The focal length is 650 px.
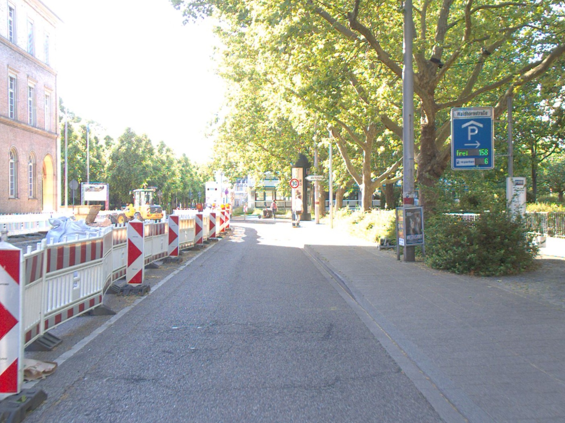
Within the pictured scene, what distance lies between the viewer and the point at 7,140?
35691 mm

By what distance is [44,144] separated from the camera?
41.7 metres

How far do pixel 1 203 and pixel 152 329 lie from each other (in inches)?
1176

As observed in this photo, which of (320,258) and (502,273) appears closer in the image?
(502,273)

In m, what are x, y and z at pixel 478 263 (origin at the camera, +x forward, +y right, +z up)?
(12.85, 3.88, -0.98)

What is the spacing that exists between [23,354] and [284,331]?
383 cm

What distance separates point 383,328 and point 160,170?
2757 inches

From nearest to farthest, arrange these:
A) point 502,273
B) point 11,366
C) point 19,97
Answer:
1. point 11,366
2. point 502,273
3. point 19,97

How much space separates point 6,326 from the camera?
186 inches

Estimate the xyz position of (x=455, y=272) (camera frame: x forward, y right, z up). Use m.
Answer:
(13.22, 3.51, -1.18)

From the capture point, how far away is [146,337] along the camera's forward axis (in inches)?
303

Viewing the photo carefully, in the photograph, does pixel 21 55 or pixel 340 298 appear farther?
pixel 21 55

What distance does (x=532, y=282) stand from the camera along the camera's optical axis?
1188 cm

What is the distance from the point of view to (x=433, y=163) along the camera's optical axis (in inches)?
754

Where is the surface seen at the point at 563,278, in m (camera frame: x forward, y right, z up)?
(12.33, 5.35, -1.22)

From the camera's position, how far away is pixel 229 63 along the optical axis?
103ft

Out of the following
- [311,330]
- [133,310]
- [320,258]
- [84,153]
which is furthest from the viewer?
[84,153]

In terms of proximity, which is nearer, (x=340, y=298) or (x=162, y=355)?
(x=162, y=355)

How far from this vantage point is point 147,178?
68946mm

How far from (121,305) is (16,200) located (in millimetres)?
29587

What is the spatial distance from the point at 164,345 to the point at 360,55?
1126cm

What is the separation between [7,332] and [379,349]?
3.87m

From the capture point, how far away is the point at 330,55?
16.1m
